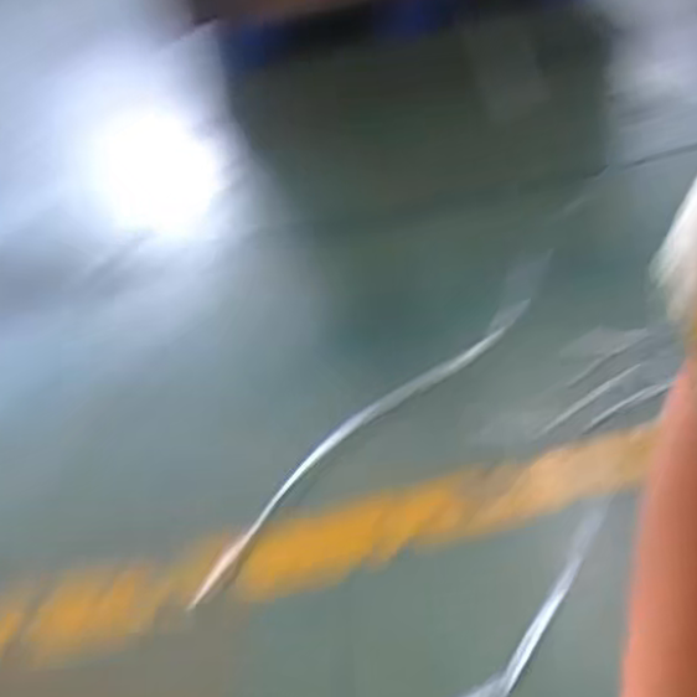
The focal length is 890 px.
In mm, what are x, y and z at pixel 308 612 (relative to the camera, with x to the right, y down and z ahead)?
(-47, 359, 1278)

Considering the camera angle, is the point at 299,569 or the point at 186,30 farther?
the point at 186,30

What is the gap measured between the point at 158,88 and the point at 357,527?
1.327 meters

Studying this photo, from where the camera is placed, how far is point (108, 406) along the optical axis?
1.981m

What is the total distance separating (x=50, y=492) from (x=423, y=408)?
3.042 feet

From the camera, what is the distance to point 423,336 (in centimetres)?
199.1

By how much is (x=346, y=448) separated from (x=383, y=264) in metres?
0.527

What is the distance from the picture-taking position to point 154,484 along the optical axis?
208.4cm

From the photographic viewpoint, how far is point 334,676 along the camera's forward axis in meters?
1.247

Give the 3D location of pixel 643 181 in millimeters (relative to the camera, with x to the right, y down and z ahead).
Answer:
(633, -360, 1817)

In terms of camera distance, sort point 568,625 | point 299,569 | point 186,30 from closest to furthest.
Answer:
point 568,625 < point 299,569 < point 186,30

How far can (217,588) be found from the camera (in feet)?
4.450

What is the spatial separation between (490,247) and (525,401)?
486 millimetres

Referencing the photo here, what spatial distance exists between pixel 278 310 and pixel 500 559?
814mm

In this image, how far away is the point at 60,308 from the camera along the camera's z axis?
1.850m

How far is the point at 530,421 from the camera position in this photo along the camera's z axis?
58.10 inches

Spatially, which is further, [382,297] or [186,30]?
[186,30]

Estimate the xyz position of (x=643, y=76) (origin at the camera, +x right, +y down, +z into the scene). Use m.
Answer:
(0.833, -0.775, 2.376)

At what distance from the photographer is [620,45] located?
239.9cm

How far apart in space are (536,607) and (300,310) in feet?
2.867

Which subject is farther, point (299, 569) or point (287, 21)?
point (287, 21)

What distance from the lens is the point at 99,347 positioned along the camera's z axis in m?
1.909

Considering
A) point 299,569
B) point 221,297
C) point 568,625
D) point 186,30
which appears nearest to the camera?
point 568,625
